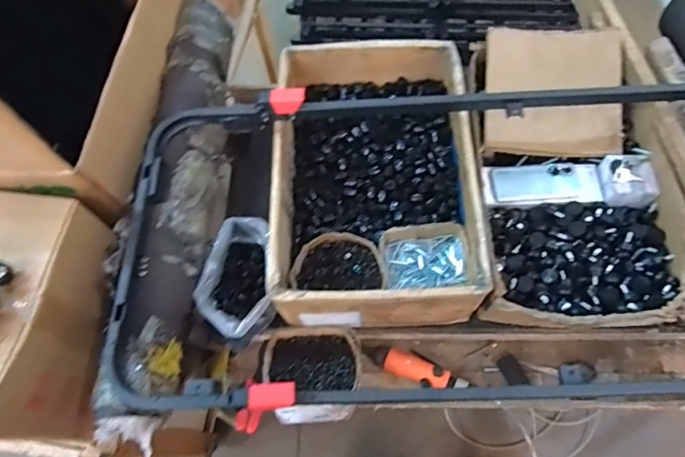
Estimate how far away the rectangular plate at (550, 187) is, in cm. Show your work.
Edge pixels: (483, 188), (599, 180)
True span: about 22.5 cm
Span in the image = sqrt((599 - 483)^2 + (188 - 180)^2) = 116 px
Focal length: about 450 px
Depth = focal length * true span / span in the image = 450 * 22.5 / 116 = 87.3 cm
